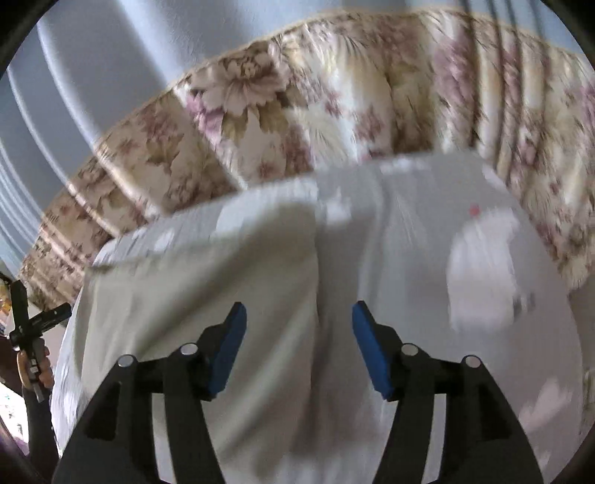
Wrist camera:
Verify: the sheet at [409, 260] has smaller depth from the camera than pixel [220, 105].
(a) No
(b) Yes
(b) Yes
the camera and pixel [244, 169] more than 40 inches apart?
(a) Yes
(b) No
(b) No
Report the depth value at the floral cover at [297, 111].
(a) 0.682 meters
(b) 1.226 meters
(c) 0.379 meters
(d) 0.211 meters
(c) 0.379 meters
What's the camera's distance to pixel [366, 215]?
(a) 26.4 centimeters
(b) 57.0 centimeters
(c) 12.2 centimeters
(a) 26.4 centimeters
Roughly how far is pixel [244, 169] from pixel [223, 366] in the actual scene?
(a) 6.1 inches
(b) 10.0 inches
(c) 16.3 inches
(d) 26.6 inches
(c) 16.3 inches
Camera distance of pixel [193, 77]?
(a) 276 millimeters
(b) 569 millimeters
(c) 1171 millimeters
(a) 276 millimeters
